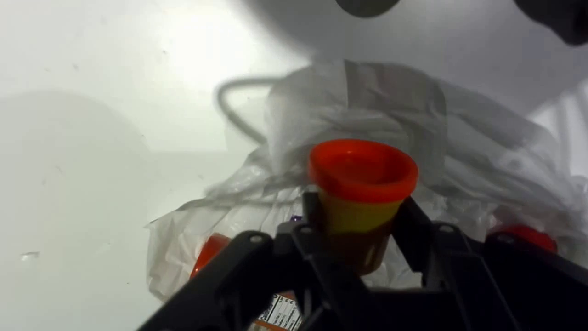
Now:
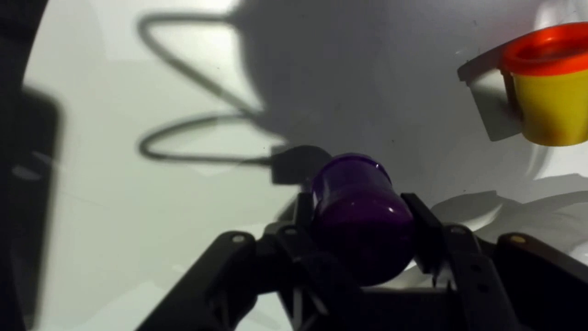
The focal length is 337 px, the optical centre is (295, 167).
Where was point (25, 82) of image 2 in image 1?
out of view
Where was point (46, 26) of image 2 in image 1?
out of view
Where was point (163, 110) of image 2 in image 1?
out of view
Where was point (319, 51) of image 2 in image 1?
out of view
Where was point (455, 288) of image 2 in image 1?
on the gripper
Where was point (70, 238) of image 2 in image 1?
out of view
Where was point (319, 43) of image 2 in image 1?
out of view
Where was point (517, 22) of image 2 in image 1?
out of view
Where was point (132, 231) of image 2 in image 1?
out of view
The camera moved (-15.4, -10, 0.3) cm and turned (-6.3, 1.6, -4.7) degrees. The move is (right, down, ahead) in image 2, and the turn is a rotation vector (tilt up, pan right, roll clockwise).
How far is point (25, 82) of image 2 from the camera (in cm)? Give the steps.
Same point in image 1: out of view, so can't triangulate
Depth ≈ 21.1 cm
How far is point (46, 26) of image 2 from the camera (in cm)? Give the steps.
Same point in image 1: out of view, so can't triangulate
Depth ≈ 19.9 cm
